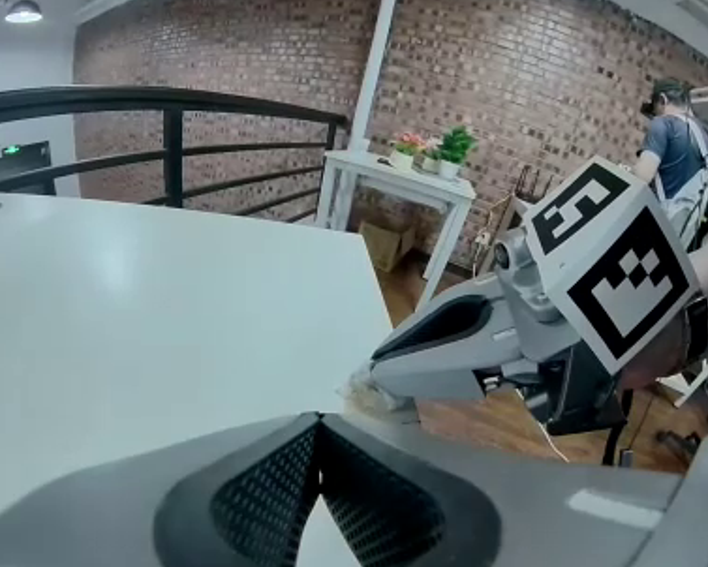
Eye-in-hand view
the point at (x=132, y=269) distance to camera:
0.9 feet
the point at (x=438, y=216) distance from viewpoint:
7.4 feet
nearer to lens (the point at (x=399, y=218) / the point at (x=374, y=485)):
the point at (x=374, y=485)
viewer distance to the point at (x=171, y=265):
1.0 feet
